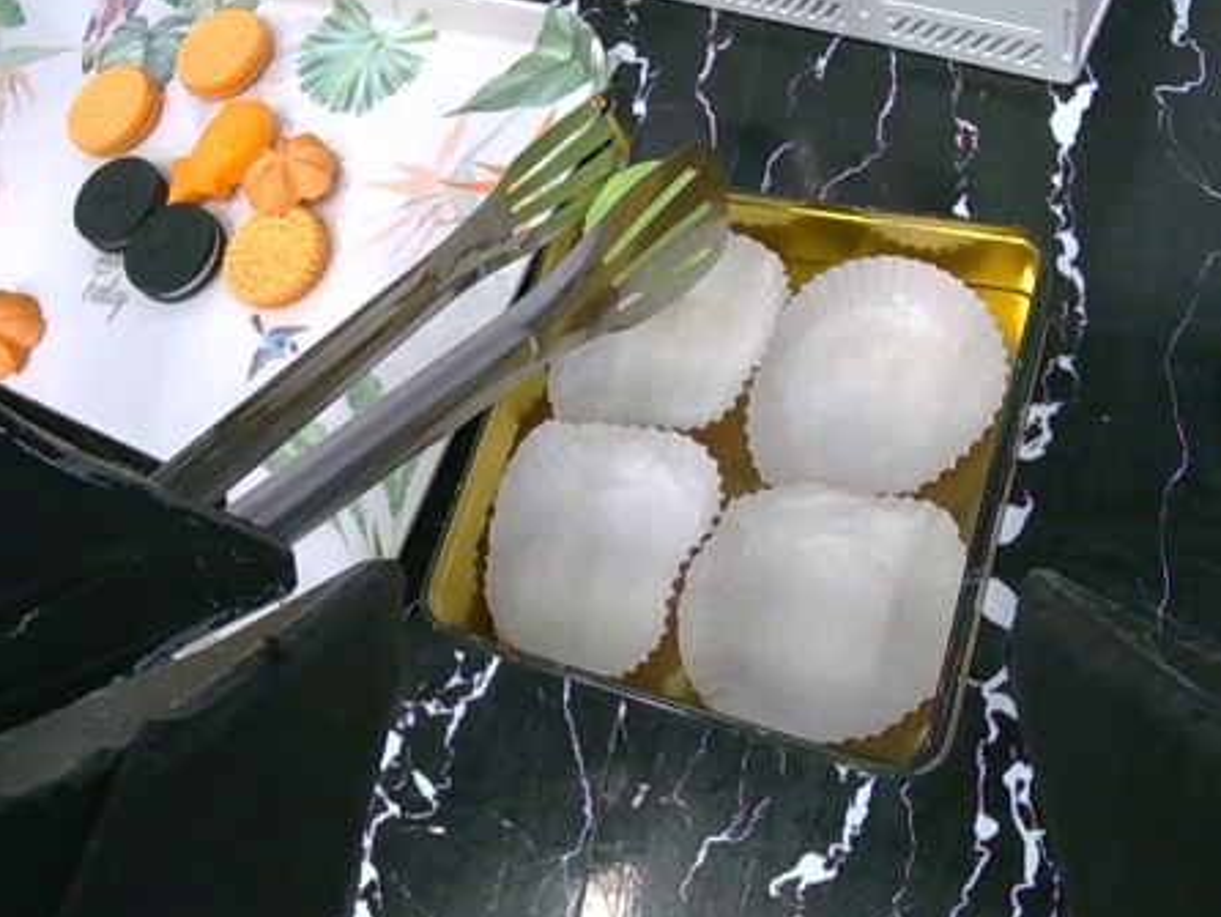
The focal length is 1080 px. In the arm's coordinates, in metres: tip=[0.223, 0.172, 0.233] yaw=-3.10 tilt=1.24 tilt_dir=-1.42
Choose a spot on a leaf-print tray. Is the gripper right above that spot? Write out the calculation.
Leaf-print tray: pixel (425, 83)
Where the gripper would land: (898, 729)
Gap right in the image ≈ -0.193 m
Gap up in the image ≈ 0.290 m
Image right, in the arm's axes = (cos(yaw), sin(yaw)) = (cos(-3.10), sin(-3.10)) = (-0.999, -0.042)
Image up, in the arm's axes = (-sin(yaw), cos(yaw)) = (0.042, -0.999)
Move = gap right × image right + gap up × image up = -0.193 × (-0.999, -0.042) + 0.290 × (0.042, -0.999) = (0.205, -0.282) m
Goal = tip + move = (0.223, 0.172) + (0.205, -0.282) = (0.428, -0.110) m
Distance to move = √(0.205² + (-0.282)²) = 0.349 m
Lined up (within 0.02 m)? 0.349 ≥ 0.02, so no
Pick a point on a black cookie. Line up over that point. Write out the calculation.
Black cookie: pixel (176, 247)
Where the gripper would land: (898, 729)
Gap right in the image ≈ -0.302 m
Gap up in the image ≈ 0.218 m
Image right, in the arm's axes = (cos(yaw), sin(yaw)) = (cos(-3.10), sin(-3.10)) = (-0.999, -0.042)
Image up, in the arm's axes = (-sin(yaw), cos(yaw)) = (0.042, -0.999)
Move = gap right × image right + gap up × image up = -0.302 × (-0.999, -0.042) + 0.218 × (0.042, -0.999) = (0.311, -0.205) m
Goal = tip + move = (0.223, 0.172) + (0.311, -0.205) = (0.534, -0.033) m
Distance to move = √(0.311² + (-0.205)²) = 0.372 m
Lined up already (within 0.02 m)? 0.372 ≥ 0.02, so no
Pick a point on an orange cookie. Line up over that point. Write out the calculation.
Orange cookie: pixel (277, 255)
Where the gripper would land: (898, 729)
Gap right in the image ≈ -0.250 m
Gap up in the image ≈ 0.206 m
Image right, in the arm's axes = (cos(yaw), sin(yaw)) = (cos(-3.10), sin(-3.10)) = (-0.999, -0.042)
Image up, in the arm's axes = (-sin(yaw), cos(yaw)) = (0.042, -0.999)
Move = gap right × image right + gap up × image up = -0.250 × (-0.999, -0.042) + 0.206 × (0.042, -0.999) = (0.258, -0.195) m
Goal = tip + move = (0.223, 0.172) + (0.258, -0.195) = (0.481, -0.023) m
Distance to move = √(0.258² + (-0.195)²) = 0.323 m
Lined up already (within 0.02 m)? 0.323 ≥ 0.02, so no
